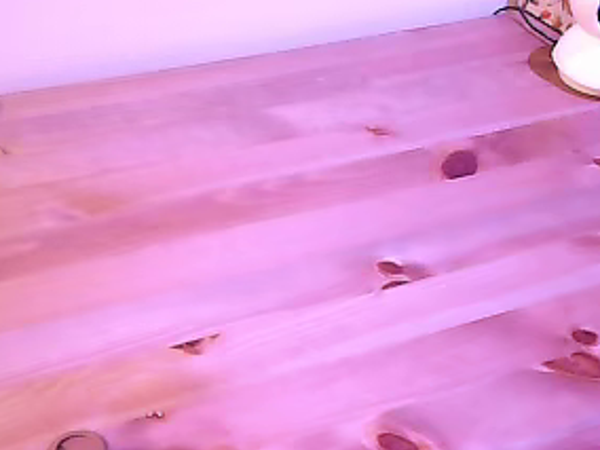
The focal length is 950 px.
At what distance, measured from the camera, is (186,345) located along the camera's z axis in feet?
1.812

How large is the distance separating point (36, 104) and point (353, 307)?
1.047ft

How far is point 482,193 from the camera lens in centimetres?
68.3

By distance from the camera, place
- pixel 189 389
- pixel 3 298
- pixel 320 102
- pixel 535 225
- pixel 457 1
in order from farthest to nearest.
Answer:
pixel 457 1, pixel 320 102, pixel 535 225, pixel 3 298, pixel 189 389

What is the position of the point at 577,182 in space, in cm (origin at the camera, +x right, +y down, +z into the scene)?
(20.2, -3.0, 69.7)

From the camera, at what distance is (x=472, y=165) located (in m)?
0.708

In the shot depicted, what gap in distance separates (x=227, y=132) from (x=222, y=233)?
4.78 inches

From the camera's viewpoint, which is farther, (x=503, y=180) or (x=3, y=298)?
(x=503, y=180)

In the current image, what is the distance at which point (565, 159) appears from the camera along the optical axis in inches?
28.38

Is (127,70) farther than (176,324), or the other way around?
(127,70)

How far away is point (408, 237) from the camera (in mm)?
639

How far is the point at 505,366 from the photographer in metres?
0.550

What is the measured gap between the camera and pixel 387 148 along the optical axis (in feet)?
2.365

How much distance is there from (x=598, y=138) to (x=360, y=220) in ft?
0.723

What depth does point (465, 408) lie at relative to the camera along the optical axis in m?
0.524

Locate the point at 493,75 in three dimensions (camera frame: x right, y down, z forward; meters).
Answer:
(0.162, -0.125, 0.812)

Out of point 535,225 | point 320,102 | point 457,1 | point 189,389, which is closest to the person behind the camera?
point 189,389

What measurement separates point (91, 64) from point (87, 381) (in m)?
0.323

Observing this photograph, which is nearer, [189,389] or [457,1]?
[189,389]

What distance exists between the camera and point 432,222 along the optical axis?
0.654 meters

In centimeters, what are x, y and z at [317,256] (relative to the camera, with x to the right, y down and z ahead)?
(1.2, 2.1, 62.1)

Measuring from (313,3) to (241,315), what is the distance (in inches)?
13.47
